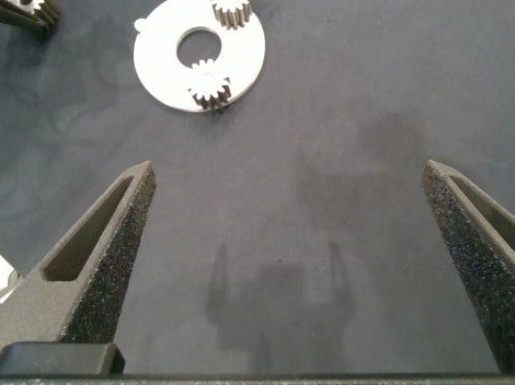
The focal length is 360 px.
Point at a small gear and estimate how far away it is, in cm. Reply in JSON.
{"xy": [232, 9], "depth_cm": 34.0}
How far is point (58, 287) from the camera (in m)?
0.07
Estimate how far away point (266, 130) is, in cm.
35.1
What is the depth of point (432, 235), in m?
0.32
